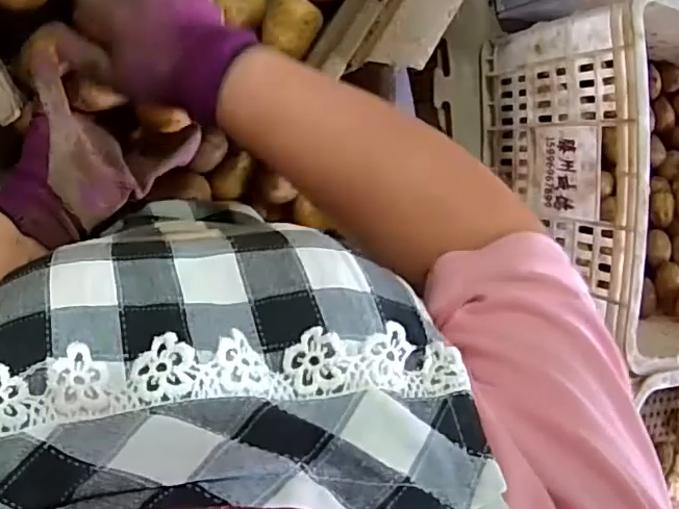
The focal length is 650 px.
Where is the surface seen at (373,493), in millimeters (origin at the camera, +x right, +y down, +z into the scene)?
(14, 73, 195)

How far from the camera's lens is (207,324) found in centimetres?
23.6

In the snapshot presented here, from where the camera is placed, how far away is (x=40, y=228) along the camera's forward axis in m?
0.36

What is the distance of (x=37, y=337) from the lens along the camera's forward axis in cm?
21.2

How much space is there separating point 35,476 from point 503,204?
272 millimetres

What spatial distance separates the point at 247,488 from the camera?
17.8 centimetres

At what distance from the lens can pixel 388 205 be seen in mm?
336

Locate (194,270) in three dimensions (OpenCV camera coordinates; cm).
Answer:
(-5.9, 0.6, 25.7)

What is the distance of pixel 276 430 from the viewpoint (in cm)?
20.0

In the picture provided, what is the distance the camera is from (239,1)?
45.5 cm

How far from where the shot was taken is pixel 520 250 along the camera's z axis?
0.33m

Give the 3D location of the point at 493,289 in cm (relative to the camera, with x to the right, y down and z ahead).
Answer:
(7.5, 1.5, 30.4)

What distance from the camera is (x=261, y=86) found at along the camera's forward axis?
13.59 inches
